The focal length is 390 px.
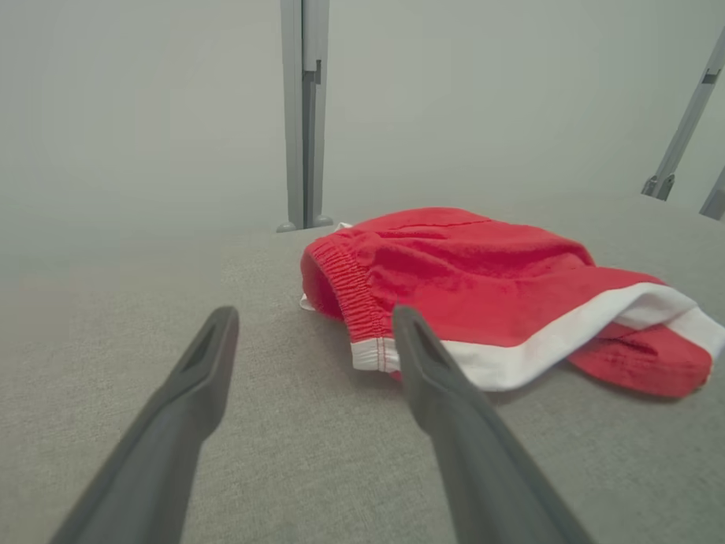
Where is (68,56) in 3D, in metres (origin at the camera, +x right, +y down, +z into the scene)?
(-0.362, -0.270, 0.444)

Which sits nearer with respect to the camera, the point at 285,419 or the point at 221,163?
the point at 285,419

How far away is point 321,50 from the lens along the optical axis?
59.1 centimetres

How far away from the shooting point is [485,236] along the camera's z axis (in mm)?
276

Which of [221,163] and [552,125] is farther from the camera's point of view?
[552,125]

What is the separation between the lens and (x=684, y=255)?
0.42 m

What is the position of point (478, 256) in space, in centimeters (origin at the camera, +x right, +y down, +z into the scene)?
(7.4, -0.9, 25.9)

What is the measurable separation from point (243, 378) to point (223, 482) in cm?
6.3

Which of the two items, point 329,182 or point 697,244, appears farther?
point 329,182

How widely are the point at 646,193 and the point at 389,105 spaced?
0.84 metres

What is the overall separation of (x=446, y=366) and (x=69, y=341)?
10.37 inches

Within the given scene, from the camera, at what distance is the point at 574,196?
564 millimetres

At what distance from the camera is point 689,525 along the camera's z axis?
0.18m

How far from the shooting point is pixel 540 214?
48.6 cm

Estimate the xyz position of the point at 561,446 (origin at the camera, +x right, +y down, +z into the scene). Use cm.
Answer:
(10.2, 9.0, 20.4)

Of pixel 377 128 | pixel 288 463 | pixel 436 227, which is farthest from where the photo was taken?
pixel 377 128

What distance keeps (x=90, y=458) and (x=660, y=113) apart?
1265 mm

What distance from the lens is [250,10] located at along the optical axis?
0.52 meters

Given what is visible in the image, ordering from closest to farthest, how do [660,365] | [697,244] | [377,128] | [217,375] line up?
1. [217,375]
2. [660,365]
3. [697,244]
4. [377,128]

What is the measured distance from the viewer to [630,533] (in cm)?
17.5

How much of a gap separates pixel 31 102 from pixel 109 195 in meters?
0.15

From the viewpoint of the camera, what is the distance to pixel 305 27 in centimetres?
57.3

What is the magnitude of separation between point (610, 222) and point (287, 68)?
0.48m
